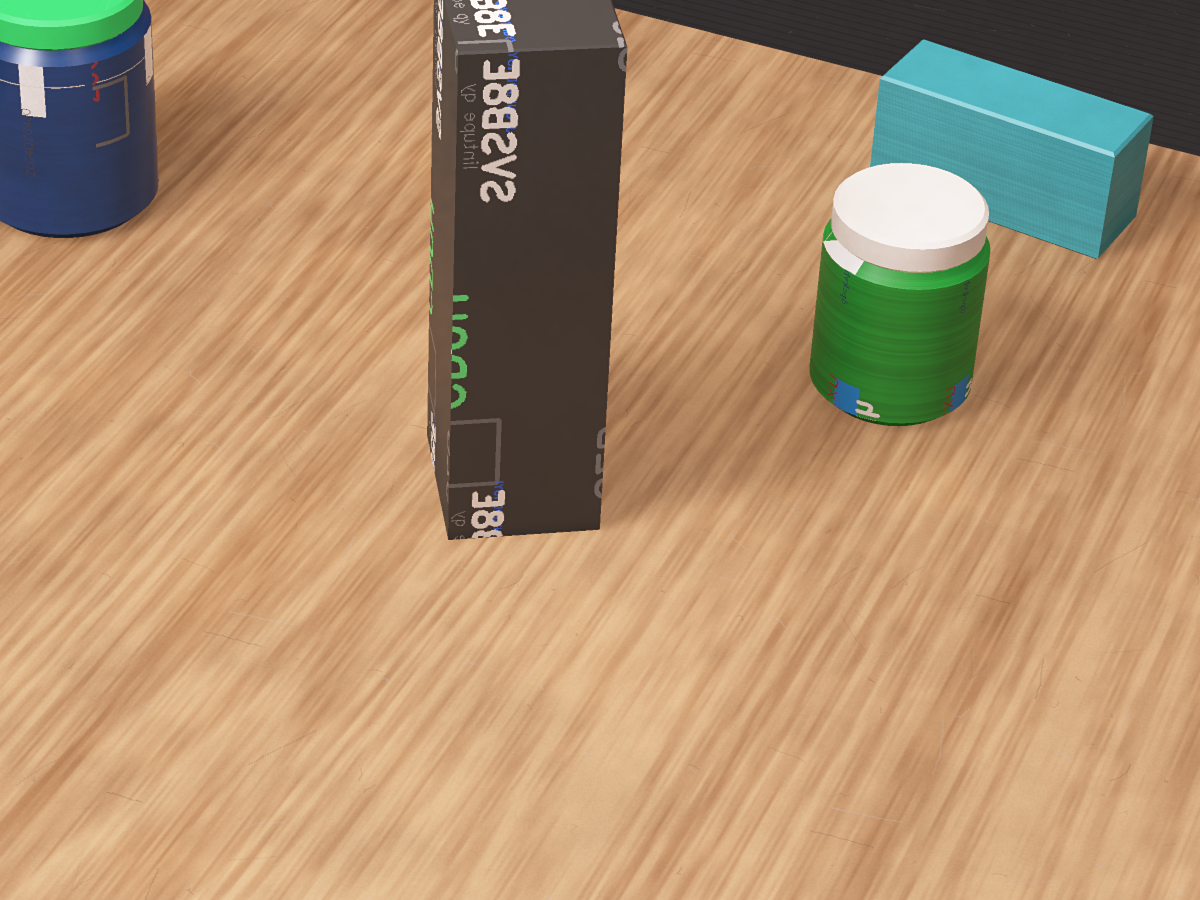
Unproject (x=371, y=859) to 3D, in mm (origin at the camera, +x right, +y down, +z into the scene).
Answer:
(-81, 146, 1137)

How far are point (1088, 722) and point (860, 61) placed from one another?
1.743 meters

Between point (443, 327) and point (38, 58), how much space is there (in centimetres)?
25.7

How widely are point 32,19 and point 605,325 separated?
31.7cm

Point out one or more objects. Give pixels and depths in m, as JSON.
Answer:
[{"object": "box", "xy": [522, 260], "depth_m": 1.207}]

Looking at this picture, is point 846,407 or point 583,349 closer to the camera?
point 583,349

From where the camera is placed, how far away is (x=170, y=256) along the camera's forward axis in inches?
56.57

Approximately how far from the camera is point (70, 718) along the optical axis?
1189 millimetres

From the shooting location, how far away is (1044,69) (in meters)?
2.898

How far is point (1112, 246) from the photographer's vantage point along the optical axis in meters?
1.478

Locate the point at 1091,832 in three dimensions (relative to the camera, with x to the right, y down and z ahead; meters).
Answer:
(0.179, 0.139, 1.165)

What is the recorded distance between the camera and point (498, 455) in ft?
4.137

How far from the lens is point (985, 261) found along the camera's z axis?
1.327m

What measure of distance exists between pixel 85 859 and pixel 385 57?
0.573 metres

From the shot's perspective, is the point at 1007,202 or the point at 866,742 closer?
the point at 866,742

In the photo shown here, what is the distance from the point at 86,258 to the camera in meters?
1.433

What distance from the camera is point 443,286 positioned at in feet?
4.073
